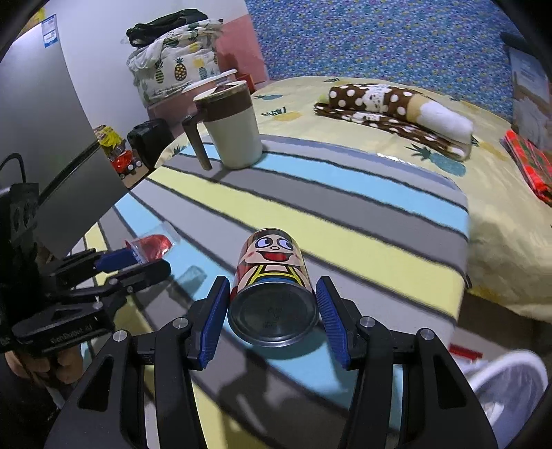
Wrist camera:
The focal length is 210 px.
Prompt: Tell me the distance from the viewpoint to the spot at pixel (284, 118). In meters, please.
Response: 0.646 meters

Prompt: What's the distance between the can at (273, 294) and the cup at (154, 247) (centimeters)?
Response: 11.0 centimeters

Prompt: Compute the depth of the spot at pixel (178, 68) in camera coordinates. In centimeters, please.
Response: 76.8 centimeters

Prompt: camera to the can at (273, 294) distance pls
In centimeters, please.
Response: 10.7 centimeters

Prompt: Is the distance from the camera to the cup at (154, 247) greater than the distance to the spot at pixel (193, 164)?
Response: No

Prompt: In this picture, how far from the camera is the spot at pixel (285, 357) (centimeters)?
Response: 14.2 centimeters

